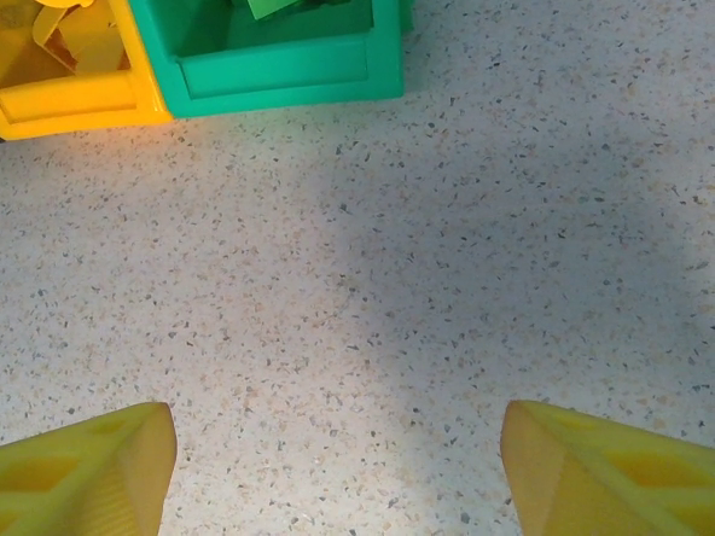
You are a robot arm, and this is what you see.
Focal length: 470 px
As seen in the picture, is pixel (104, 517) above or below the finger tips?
below
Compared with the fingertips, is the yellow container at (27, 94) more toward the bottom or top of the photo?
top
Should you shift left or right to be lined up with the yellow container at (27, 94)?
left
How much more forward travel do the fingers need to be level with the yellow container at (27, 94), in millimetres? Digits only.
201
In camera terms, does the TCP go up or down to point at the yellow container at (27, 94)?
up
